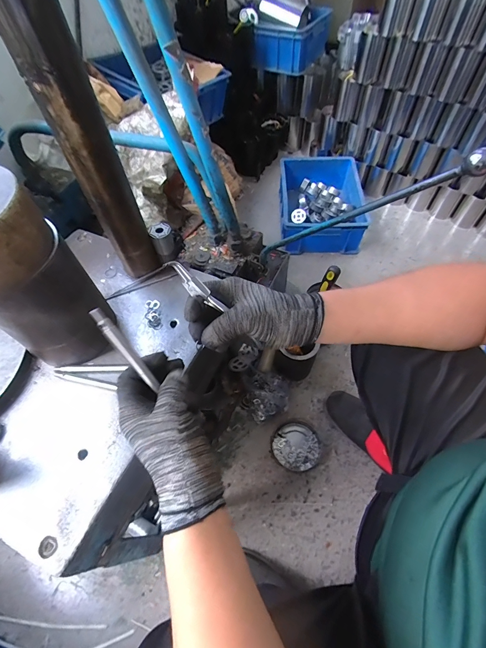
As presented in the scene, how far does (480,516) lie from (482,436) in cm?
17.6

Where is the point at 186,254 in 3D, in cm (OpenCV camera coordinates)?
(-13.4, -16.2, 74.1)

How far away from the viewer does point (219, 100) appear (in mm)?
1147

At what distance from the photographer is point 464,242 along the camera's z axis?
3.989 feet

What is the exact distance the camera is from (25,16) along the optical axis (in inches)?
11.25

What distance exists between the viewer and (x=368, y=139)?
123.7 cm

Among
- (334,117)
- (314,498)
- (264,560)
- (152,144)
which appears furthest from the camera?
(334,117)

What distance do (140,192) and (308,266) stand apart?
2.142 ft

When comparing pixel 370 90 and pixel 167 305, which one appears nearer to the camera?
pixel 167 305

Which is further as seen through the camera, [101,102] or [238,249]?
[101,102]

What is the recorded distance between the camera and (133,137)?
612 mm

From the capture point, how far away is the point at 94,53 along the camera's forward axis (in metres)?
0.932

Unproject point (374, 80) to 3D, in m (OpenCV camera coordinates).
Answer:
(0.446, -0.829, 1.073)

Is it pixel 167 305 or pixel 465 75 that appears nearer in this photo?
pixel 167 305

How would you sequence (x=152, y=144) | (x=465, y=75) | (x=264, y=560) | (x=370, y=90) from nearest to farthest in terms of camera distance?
(x=152, y=144) < (x=264, y=560) < (x=465, y=75) < (x=370, y=90)

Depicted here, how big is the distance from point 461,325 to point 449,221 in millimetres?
1129

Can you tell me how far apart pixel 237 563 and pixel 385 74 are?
1.384 metres

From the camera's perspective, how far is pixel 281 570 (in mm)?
688

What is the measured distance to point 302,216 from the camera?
1140 millimetres

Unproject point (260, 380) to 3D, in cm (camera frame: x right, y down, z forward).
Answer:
(4.7, 15.0, 84.3)

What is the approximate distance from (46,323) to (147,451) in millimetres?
233

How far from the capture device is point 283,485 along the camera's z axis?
2.560 ft

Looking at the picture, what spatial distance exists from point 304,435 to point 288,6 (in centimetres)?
158.7
